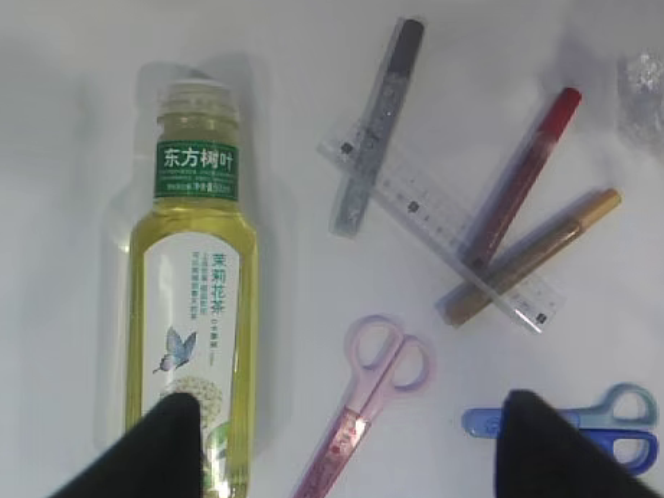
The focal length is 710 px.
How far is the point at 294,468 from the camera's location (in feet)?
1.292

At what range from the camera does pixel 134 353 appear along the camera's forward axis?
330 millimetres

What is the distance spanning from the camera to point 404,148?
41.1 centimetres

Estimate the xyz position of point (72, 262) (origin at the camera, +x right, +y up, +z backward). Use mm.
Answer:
(-137, -7, -376)

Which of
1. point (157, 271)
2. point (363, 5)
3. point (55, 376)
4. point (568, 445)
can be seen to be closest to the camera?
point (568, 445)

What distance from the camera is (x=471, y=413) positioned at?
411mm

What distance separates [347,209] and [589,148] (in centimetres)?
15.7

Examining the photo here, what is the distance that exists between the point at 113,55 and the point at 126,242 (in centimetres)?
10.1

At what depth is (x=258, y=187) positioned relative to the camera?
39.5 cm

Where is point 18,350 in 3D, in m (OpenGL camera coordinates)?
(-0.162, -0.053, -0.370)

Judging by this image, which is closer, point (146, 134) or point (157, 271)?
point (157, 271)

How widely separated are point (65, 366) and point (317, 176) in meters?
0.169

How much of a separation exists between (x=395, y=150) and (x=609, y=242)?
146 mm

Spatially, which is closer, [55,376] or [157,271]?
[157,271]

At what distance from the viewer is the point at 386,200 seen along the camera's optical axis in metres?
0.406

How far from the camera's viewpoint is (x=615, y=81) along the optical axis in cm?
43.9

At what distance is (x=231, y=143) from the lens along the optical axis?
0.350 m

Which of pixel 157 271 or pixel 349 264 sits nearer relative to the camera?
pixel 157 271

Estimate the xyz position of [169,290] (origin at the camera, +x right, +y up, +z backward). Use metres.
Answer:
(-0.074, -0.019, -0.324)

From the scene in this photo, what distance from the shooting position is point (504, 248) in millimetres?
420

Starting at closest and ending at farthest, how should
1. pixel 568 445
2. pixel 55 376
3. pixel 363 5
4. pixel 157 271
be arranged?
1. pixel 568 445
2. pixel 157 271
3. pixel 55 376
4. pixel 363 5

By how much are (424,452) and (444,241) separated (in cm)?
12.3

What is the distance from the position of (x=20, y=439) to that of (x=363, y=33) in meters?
0.288
